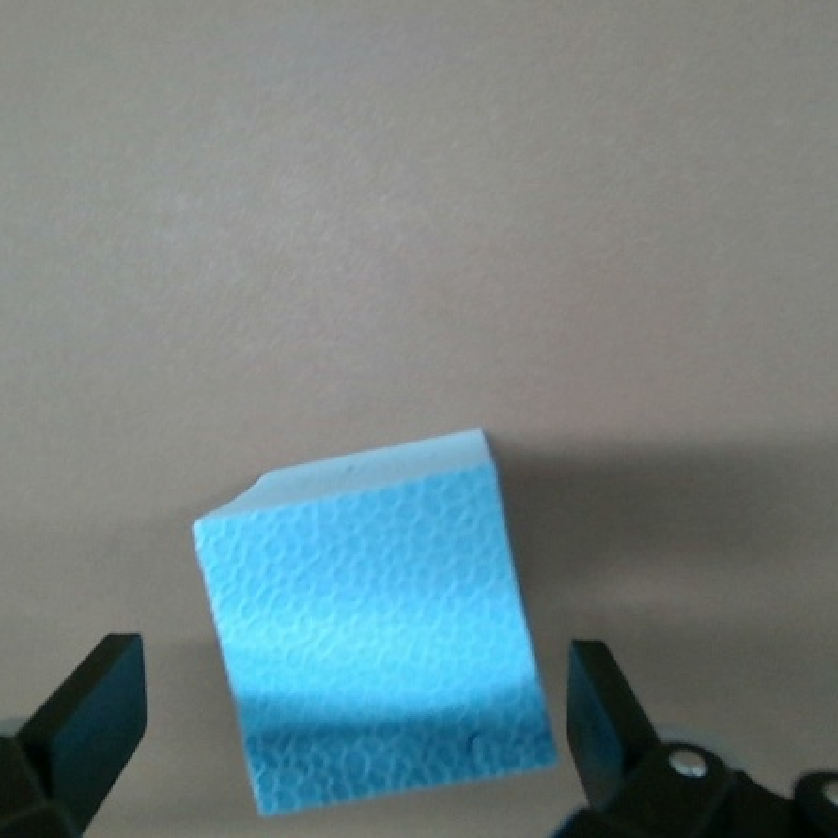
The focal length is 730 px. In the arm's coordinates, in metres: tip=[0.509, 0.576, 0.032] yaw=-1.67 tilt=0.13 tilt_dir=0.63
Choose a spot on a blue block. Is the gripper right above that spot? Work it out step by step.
Blue block: pixel (371, 641)
Going straight down, the gripper lands at: (362, 654)
Gap right in the picture ≈ 0.005 m
Gap up in the picture ≈ 0.013 m
Picture right, in the arm's axes = (cos(yaw), sin(yaw)) = (cos(-1.67), sin(-1.67)) = (-0.099, -0.995)
Picture up, in the arm's axes = (-sin(yaw), cos(yaw)) = (0.995, -0.099)
Move = gap right * picture right + gap up * picture up = 0.005 * (-0.099, -0.995) + 0.013 * (0.995, -0.099) = (0.012, -0.006) m
Target = tip + move = (0.509, 0.576) + (0.012, -0.006) = (0.521, 0.570) m
Distance to move = sqrt(0.012^2 + (-0.006)^2) = 0.013 m
Lined up (within 0.02 m)? 0.013 < 0.02, so yes
